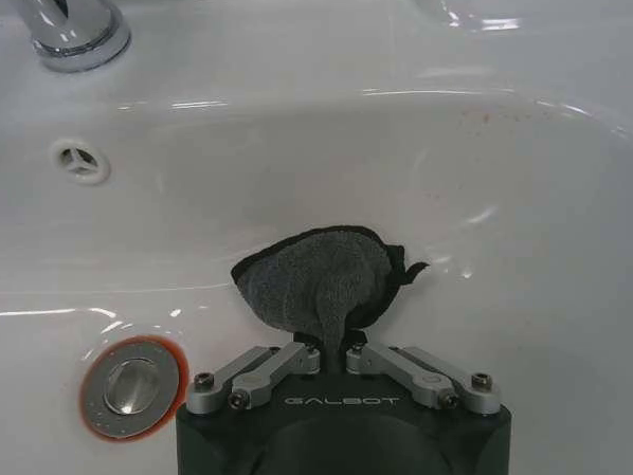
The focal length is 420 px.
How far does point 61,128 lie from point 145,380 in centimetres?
15.1

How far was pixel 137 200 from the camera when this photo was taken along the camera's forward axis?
0.224 m

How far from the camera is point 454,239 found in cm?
24.0

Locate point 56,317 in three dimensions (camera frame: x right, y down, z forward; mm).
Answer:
(-168, 52, 260)

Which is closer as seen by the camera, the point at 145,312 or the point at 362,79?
the point at 362,79

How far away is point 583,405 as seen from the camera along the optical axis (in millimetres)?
216

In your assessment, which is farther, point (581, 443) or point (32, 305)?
point (32, 305)

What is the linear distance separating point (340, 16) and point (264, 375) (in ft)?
0.631

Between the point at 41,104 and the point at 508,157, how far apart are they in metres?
0.231

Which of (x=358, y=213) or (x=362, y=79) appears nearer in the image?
(x=362, y=79)

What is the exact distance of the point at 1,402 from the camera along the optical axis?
0.243m

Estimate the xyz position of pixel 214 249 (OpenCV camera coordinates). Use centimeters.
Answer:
(-6.3, 0.7, 25.1)

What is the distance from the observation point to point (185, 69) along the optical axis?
0.208 metres

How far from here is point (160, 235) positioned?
0.792ft

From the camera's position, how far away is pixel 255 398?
0.114m

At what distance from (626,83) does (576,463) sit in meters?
0.184

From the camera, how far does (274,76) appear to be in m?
0.203
